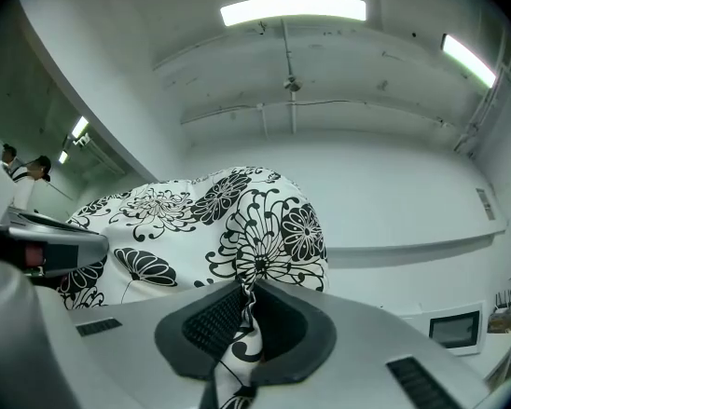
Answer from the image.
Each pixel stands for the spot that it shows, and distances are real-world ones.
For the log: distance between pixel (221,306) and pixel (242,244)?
0.049 meters
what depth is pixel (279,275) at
0.108 meters
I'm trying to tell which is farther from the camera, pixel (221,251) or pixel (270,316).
Pixel (221,251)
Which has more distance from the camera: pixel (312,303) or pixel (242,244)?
Pixel (242,244)
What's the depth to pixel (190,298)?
0.065 meters
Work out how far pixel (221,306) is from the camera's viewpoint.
0.067 meters
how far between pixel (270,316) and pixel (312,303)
0.031 meters
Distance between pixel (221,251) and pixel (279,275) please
0.055 meters
